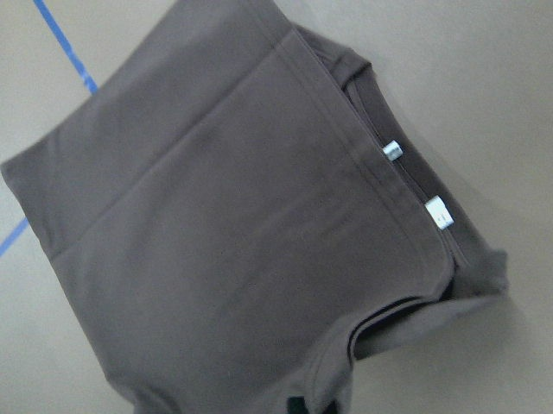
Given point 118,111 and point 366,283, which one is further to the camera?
point 118,111

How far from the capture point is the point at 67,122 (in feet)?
1.329

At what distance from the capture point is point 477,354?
26.7cm

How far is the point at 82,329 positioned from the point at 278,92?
0.306m

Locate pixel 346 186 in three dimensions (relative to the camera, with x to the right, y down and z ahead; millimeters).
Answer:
(50, -14, 294)

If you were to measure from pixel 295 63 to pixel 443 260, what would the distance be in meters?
0.180

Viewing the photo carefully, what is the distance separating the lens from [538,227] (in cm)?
25.4

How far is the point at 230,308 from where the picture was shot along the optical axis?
1.077 ft

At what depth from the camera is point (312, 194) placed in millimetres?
302

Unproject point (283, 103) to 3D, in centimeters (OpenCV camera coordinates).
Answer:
(0.5, -8.1, 31.4)

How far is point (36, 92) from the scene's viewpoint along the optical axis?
0.426m

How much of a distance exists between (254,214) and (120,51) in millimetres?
211

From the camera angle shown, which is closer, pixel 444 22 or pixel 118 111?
pixel 444 22

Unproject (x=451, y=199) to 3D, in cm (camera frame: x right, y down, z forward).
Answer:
(11.8, -0.4, 27.0)

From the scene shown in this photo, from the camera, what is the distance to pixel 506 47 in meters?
0.259

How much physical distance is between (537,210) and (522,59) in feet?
0.320

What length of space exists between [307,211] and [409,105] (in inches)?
4.16

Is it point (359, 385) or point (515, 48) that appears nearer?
point (515, 48)

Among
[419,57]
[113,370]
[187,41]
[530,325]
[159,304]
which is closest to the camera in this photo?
[530,325]

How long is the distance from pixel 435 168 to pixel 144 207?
0.810 ft

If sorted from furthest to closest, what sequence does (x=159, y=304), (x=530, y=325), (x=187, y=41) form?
(x=159, y=304)
(x=187, y=41)
(x=530, y=325)

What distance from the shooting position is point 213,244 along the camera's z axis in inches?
13.22

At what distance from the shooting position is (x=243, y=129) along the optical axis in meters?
0.325
